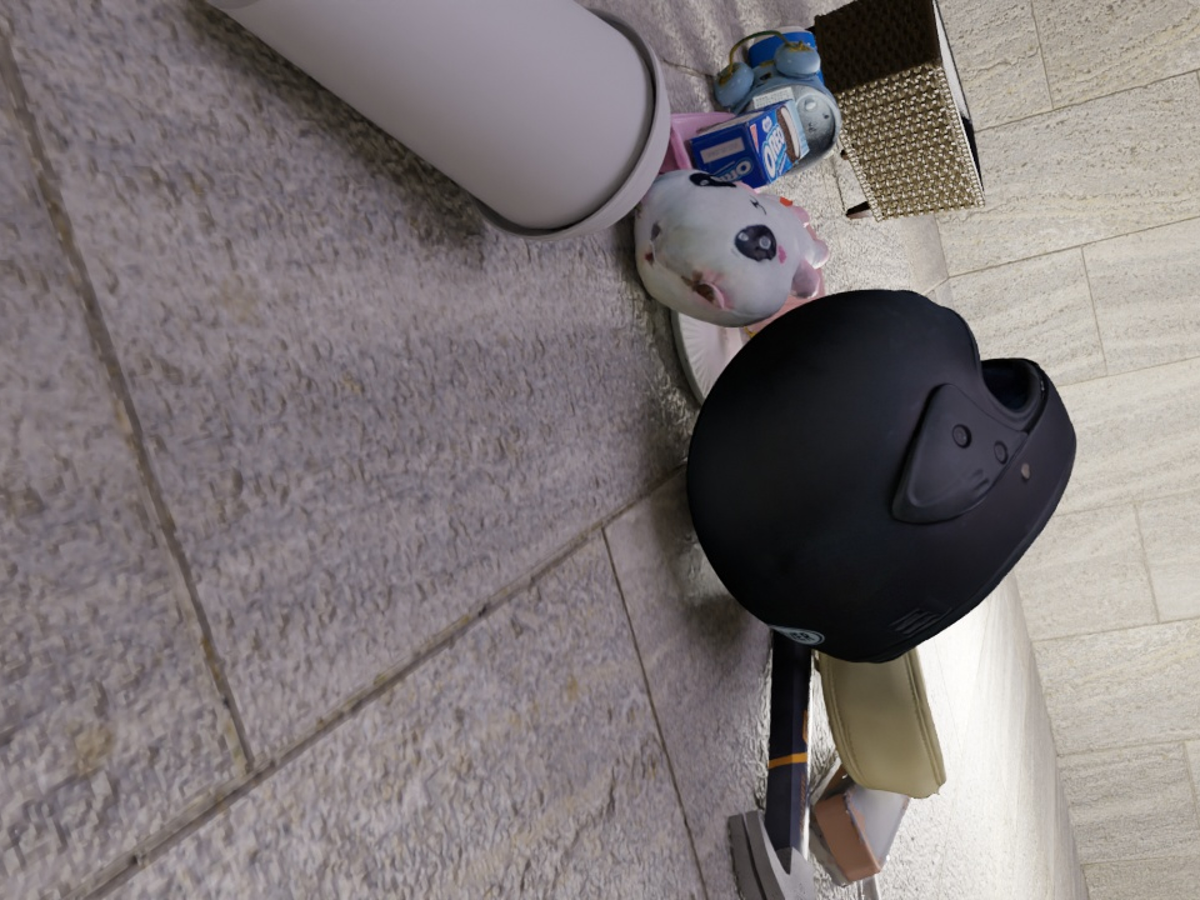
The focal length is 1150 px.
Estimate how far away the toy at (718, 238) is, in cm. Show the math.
Endpoints: (634, 250), (828, 250)
True span ≈ 15.1 cm
Span in pixels = 828 - 634 = 194 px
Distance = focal length * true span / span in pixels = 1150 * 15.1 / 194 = 89.5 cm
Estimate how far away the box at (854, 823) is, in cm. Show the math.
Endpoints: (888, 792), (838, 884)
True span ≈ 9.6 cm
Span in pixels = sqrt((888 - 838)^2 + (884 - 792)^2) = 105 px
Distance = focal length * true span / span in pixels = 1150 * 9.6 / 105 = 105.1 cm
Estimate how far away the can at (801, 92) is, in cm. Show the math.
Endpoints: (766, 35), (809, 166)
True span ≈ 16.2 cm
Span in pixels = sqrt((809 - 766)^2 + (166 - 35)^2) = 138 px
Distance = focal length * true span / span in pixels = 1150 * 16.2 / 138 = 135.0 cm
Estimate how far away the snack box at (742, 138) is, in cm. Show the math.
Endpoints: (696, 167), (802, 128)
True span ≈ 10.3 cm
Span in pixels = sqrt((802 - 696)^2 + (167 - 128)^2) = 113 px
Distance = focal length * true span / span in pixels = 1150 * 10.3 / 113 = 104.8 cm
